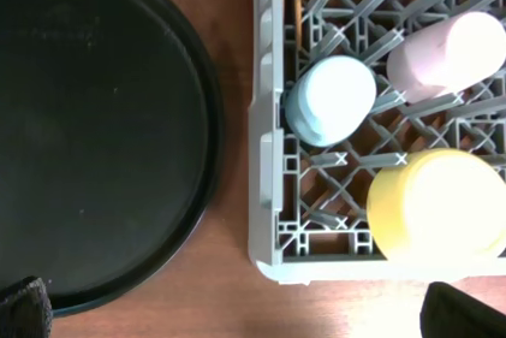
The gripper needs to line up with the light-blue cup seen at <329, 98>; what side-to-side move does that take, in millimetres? right: 76 millimetres
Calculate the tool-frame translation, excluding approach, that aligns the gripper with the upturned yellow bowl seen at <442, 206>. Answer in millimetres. right: 168 millimetres and down: 96 millimetres
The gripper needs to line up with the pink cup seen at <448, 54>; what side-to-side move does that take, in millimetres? right: 179 millimetres
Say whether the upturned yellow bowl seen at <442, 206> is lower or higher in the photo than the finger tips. higher
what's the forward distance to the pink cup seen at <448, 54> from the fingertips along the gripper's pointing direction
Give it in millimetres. 260 millimetres
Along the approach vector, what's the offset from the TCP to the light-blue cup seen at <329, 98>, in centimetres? 23.4 centimetres
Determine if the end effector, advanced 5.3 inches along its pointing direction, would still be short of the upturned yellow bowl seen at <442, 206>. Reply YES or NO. YES
